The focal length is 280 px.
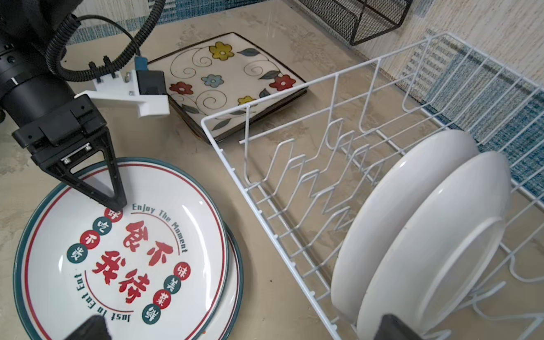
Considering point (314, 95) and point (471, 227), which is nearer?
point (471, 227)

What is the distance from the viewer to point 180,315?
0.28 meters

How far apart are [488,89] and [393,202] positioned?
1.379 feet

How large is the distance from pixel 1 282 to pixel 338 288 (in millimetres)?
363

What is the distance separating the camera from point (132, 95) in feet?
0.92

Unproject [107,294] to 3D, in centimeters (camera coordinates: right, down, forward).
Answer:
(-17.5, 12.5, 27.5)

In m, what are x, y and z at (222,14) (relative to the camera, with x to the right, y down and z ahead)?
(-0.125, -0.361, 0.689)

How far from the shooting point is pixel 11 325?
10.19 inches

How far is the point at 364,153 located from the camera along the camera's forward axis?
0.47 meters

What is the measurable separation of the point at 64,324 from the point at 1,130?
33.7cm

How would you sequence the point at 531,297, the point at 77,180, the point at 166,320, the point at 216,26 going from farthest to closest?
the point at 216,26
the point at 531,297
the point at 166,320
the point at 77,180

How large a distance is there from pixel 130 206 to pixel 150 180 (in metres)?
0.04

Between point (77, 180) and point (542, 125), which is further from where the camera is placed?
point (542, 125)

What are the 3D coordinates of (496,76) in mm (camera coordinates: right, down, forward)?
(355, -139, 486)

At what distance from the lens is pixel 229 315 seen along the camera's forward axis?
0.28 meters

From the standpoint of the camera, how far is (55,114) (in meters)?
0.22

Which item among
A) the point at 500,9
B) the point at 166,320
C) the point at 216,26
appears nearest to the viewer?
the point at 166,320

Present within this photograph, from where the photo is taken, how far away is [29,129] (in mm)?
211

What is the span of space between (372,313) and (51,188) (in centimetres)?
41.3

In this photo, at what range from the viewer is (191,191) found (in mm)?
333

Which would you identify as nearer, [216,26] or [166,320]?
[166,320]

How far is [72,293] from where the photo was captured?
26.5 cm

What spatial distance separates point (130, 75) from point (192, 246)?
0.635 ft
